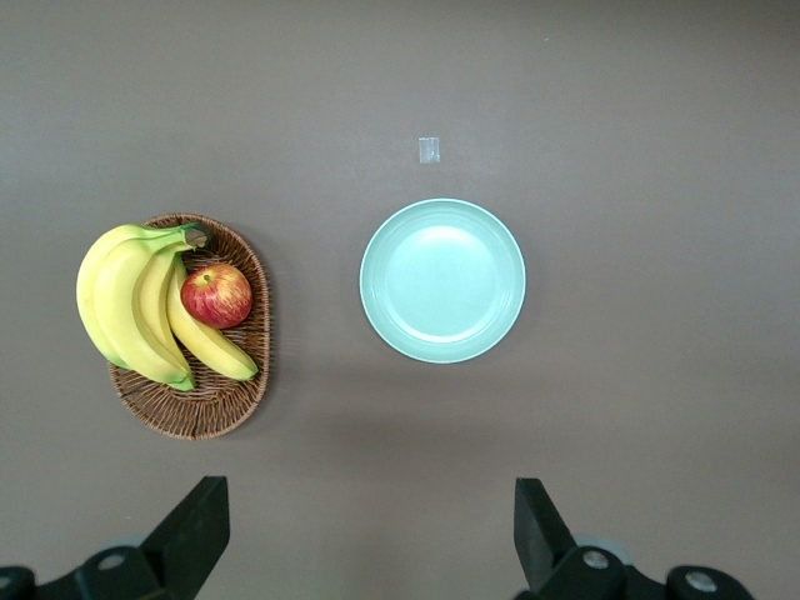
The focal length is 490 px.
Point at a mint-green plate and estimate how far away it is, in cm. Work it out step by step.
Position in the image: (443, 280)
Edges: (359, 281), (526, 281)
Size in the image = 526 - 359 = 167 px
Actual size ~ 20.0 cm
Depth = focal length * actual size / size in the image = 490 * 20.0 / 167 = 58.7 cm
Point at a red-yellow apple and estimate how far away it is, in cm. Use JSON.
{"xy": [216, 296], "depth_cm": 54.9}
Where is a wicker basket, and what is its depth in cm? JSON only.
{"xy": [188, 413], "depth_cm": 62.5}
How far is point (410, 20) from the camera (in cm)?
57.4
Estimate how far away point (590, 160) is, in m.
0.58
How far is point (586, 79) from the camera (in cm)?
57.3
